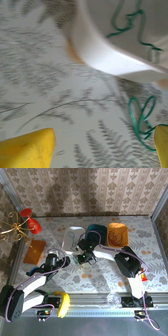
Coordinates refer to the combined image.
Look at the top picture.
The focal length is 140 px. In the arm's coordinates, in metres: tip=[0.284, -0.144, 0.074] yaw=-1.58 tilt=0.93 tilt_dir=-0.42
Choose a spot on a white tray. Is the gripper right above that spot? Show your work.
White tray: pixel (104, 59)
Going straight down, the gripper lands at: (77, 135)
Error right in the picture: about 0.009 m
Error up in the picture: about 0.071 m
Picture right, in the arm's axes = (cos(yaw), sin(yaw)) = (cos(-1.58), sin(-1.58)) = (-0.009, -1.000)
Picture up, in the arm's axes = (-sin(yaw), cos(yaw)) = (1.000, -0.009)
Move = error right * picture right + error up * picture up = 0.009 * (-0.009, -1.000) + 0.071 * (1.000, -0.009) = (0.071, -0.010) m
Target = tip + move = (0.284, -0.144) + (0.071, -0.010) = (0.355, -0.154) m
Length of the move = sqrt(0.071^2 + (-0.010)^2) = 0.072 m
Lined up (within 0.02 m)? 0.072 >= 0.02, so no
